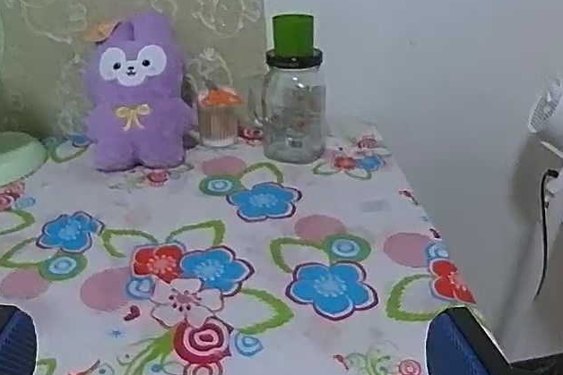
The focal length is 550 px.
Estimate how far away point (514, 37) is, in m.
0.803
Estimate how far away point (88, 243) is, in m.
0.570
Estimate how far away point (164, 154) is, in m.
0.724
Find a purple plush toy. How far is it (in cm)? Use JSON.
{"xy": [142, 118], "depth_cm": 71.0}
